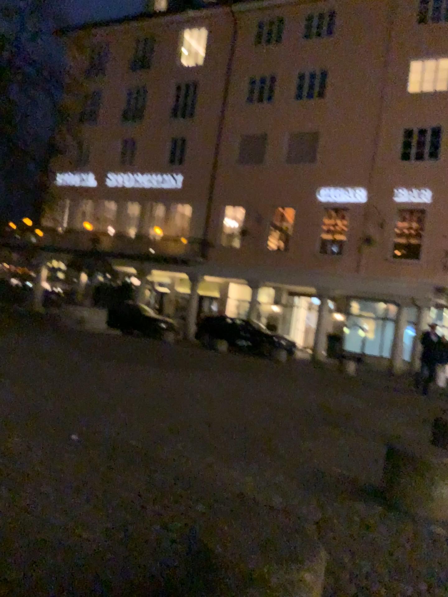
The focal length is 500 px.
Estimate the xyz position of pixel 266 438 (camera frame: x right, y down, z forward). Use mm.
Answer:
(389, 1331, 4539)

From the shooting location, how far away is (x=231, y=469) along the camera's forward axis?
353 centimetres

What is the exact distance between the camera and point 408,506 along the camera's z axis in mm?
3316

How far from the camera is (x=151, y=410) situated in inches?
193

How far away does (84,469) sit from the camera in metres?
3.10

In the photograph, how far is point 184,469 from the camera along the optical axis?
339 centimetres

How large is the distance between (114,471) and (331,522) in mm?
1353

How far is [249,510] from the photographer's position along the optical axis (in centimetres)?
193

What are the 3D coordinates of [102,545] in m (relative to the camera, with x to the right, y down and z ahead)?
(-0.54, 1.14, 2.25)

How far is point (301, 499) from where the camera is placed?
318 cm

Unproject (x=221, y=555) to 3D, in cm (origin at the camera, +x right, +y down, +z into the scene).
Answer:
(0, 85, 162)

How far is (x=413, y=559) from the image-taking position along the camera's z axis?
2584mm

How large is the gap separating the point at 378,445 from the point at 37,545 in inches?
143

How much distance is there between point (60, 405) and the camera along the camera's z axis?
177 inches
